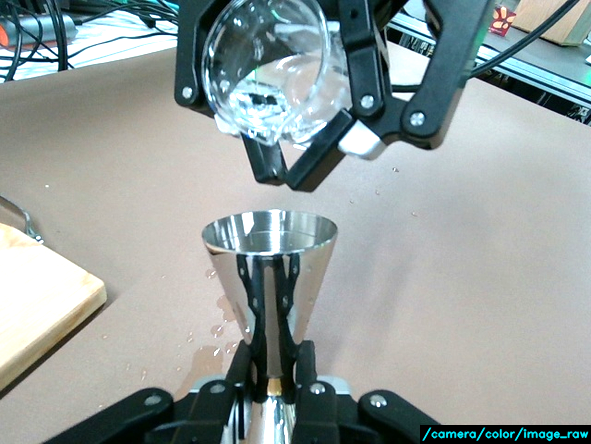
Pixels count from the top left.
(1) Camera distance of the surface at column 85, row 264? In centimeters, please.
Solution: About 25.3 cm from the camera.
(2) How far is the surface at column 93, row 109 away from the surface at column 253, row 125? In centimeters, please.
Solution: Around 32.6 cm, point to point.
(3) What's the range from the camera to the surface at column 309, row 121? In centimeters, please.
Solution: Estimated at 16.3 cm.
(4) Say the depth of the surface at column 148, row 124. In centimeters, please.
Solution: Approximately 40.5 cm.
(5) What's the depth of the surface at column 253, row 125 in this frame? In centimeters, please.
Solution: Depth: 16.4 cm.
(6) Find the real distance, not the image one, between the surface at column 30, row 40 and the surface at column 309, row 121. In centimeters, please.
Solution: Close to 48.4 cm.
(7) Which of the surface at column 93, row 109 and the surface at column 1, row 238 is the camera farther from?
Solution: I think the surface at column 93, row 109.
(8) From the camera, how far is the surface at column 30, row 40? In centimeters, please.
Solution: 44.8 cm from the camera.
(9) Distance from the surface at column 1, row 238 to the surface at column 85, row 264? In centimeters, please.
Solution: My estimate is 5.1 cm.
